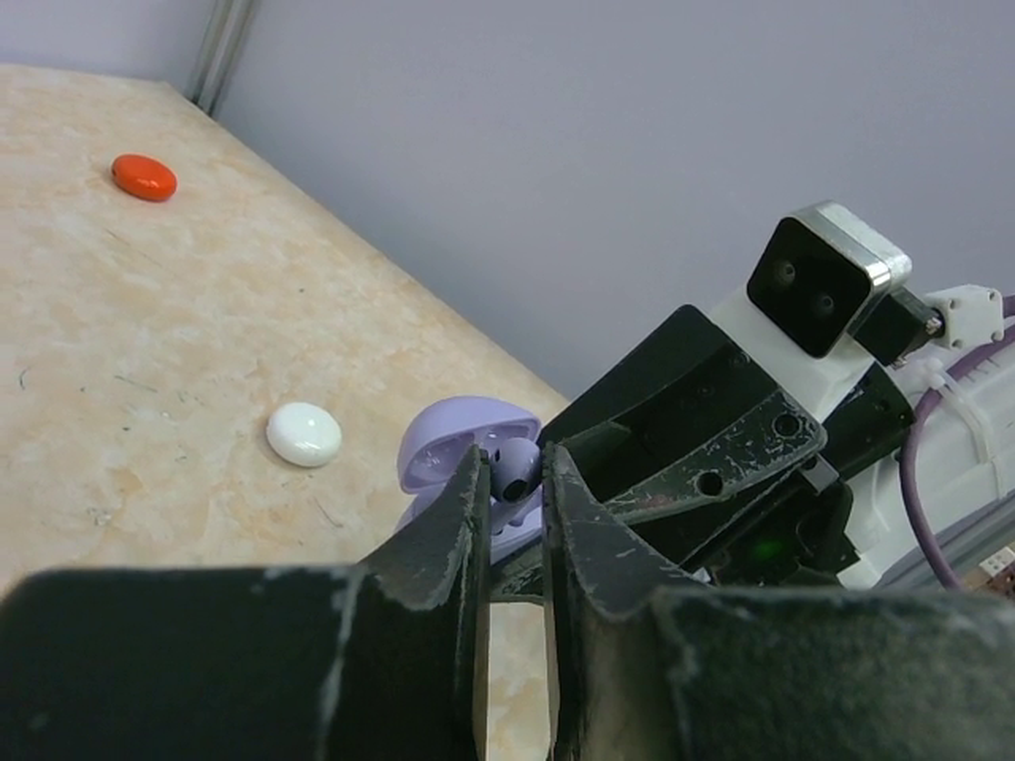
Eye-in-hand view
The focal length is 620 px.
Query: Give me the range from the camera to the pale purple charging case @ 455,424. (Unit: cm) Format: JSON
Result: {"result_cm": 15.8}
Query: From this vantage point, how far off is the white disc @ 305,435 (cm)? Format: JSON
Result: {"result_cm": 40.4}
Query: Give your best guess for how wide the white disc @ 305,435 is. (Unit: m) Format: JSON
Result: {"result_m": 0.048}
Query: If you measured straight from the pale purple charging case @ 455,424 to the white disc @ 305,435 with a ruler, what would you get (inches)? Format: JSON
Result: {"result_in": 10.8}
